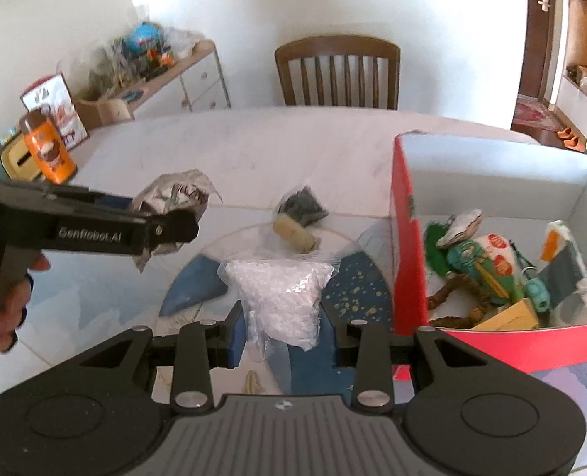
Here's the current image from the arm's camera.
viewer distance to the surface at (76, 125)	67.4 cm
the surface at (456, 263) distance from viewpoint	27.7 cm
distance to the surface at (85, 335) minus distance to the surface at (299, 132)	-22.2 cm
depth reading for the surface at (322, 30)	99.8 cm
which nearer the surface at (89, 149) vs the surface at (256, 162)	The surface at (256, 162)
